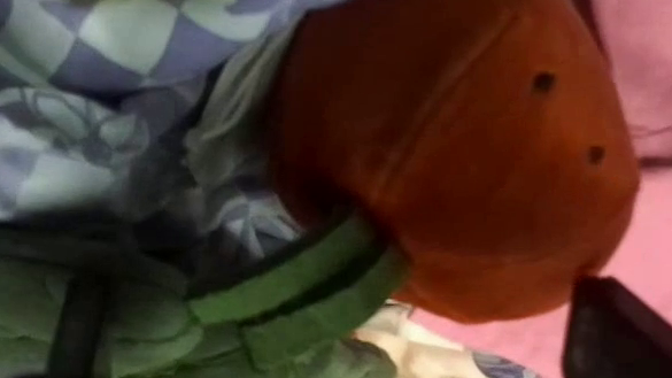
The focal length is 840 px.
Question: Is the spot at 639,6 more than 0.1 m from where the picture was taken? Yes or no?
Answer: Yes.

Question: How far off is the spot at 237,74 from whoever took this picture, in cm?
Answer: Around 16.3 cm.

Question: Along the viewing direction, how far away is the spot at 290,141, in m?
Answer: Approximately 0.168 m.

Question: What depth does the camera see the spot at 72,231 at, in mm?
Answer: 151 mm, roughly.

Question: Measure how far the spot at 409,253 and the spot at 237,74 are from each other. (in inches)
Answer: Approximately 1.9 in.

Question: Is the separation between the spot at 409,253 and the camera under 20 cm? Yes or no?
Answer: Yes.

